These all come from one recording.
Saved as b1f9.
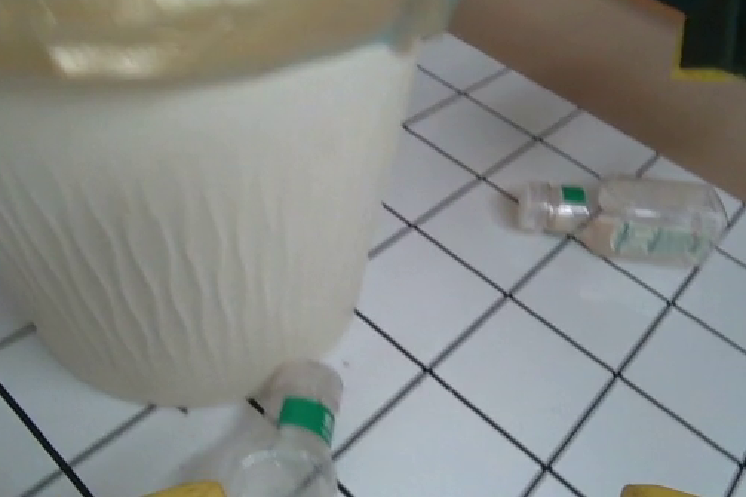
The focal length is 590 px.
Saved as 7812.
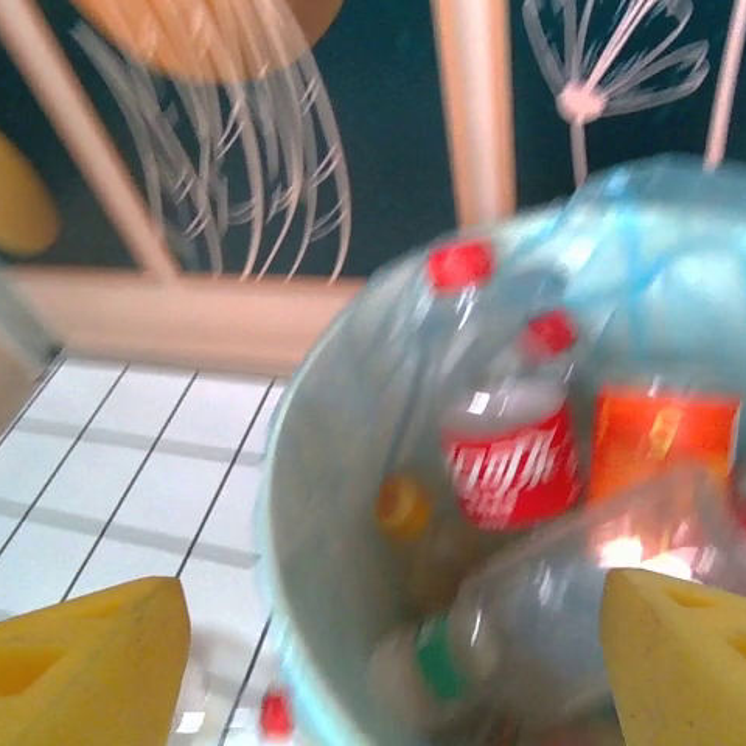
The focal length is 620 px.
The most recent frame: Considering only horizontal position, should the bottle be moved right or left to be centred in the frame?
left
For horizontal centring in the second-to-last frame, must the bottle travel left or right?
left
